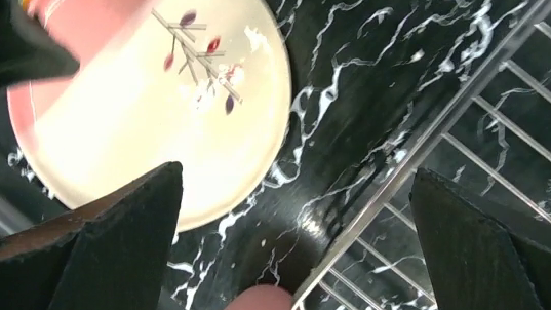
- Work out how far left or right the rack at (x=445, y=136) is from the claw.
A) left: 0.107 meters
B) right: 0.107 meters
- B)
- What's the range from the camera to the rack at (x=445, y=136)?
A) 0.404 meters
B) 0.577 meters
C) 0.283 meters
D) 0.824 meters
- C)
